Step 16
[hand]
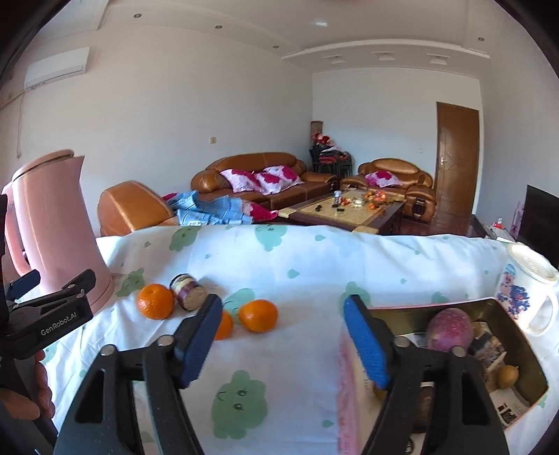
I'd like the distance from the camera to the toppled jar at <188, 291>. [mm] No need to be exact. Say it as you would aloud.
two hundred twenty-five millimetres
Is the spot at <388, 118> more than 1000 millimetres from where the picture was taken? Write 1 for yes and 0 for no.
1
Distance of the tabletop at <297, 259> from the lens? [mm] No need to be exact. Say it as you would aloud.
two hundred sixty-eight millimetres
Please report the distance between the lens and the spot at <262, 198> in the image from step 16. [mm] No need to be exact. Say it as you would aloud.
two thousand one hundred sixty-nine millimetres
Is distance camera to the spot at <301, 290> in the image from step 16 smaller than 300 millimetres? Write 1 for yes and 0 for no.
1
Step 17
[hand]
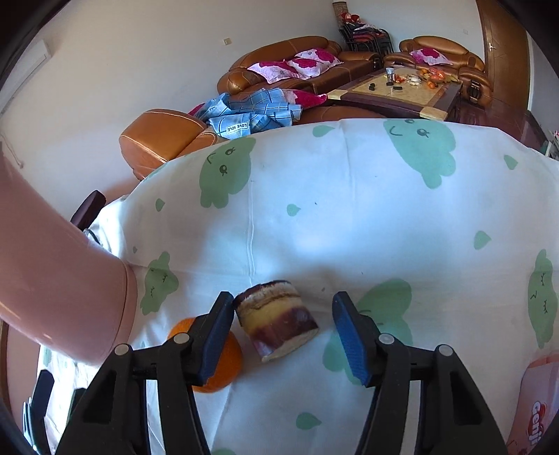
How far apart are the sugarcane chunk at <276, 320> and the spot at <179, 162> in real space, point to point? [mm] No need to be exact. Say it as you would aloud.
one hundred fifty-nine millimetres
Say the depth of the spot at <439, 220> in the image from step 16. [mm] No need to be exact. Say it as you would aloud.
two thousand eight hundred sixty-nine millimetres
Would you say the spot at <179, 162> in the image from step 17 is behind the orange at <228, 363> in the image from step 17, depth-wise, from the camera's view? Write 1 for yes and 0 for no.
1
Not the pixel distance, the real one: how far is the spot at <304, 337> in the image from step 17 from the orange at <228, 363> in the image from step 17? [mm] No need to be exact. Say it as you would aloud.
forty-four millimetres
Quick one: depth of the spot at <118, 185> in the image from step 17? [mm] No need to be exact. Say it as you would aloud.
one thousand six hundred twenty-seven millimetres
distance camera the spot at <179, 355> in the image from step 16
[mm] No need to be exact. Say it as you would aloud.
sixty-eight millimetres
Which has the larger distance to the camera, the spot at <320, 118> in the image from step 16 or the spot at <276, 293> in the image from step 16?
the spot at <320, 118> in the image from step 16
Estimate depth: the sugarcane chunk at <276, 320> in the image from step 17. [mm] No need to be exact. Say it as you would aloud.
ninety-five millimetres
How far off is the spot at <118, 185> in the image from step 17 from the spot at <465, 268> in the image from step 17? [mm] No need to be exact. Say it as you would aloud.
two thousand three hundred ninety millimetres
